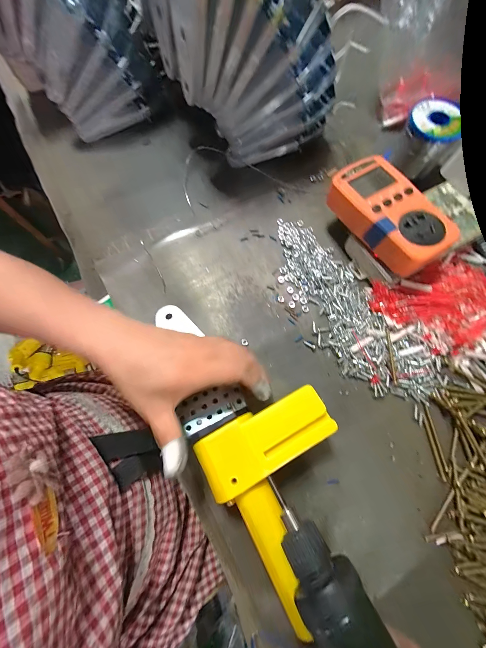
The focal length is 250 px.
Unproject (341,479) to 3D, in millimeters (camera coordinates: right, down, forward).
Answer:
(94, 148, 234)

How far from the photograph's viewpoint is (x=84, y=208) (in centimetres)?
34.2

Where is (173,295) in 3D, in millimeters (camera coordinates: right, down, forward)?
(-82, -34, 290)

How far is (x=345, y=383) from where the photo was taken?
0.256m

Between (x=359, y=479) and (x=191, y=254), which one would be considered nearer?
(x=359, y=479)

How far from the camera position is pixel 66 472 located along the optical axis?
0.215m

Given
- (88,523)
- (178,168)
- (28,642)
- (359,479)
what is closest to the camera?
(28,642)

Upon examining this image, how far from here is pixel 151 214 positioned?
323 millimetres

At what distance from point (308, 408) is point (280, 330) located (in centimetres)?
9.6

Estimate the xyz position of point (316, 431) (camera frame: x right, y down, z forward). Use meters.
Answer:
(0.060, 0.088, 0.201)

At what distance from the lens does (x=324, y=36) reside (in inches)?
9.50

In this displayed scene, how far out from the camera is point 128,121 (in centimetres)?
35.8

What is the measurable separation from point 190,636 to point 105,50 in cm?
116.9

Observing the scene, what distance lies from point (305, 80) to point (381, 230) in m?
0.187

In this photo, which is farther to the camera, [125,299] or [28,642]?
[125,299]

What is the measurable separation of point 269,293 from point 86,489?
25.7cm

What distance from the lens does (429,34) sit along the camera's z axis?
310 millimetres

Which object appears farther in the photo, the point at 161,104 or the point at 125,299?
the point at 161,104

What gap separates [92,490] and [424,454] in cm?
30.9

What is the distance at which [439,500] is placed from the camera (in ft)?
0.733

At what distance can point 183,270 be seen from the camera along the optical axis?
0.295 meters

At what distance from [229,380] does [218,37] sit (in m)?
0.307

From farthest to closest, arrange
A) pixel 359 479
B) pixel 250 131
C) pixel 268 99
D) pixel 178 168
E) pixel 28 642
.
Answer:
pixel 178 168
pixel 250 131
pixel 268 99
pixel 359 479
pixel 28 642
